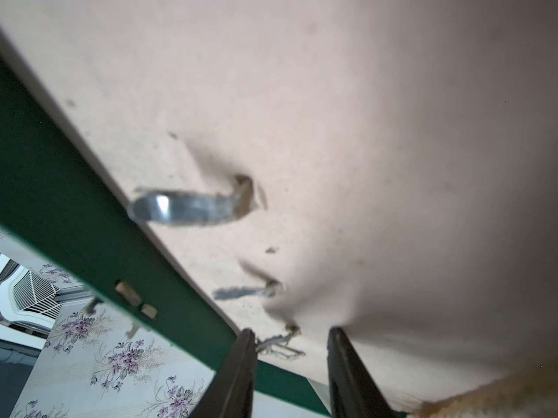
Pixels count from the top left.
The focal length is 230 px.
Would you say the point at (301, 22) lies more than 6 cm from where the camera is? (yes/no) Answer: No
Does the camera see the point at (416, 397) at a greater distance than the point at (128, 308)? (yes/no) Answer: Yes
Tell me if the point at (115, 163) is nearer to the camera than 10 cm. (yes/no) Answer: Yes
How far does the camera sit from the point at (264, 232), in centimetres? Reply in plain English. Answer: Approximately 6.5 cm.
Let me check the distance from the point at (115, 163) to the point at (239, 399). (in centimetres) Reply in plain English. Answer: Approximately 7.5 cm.
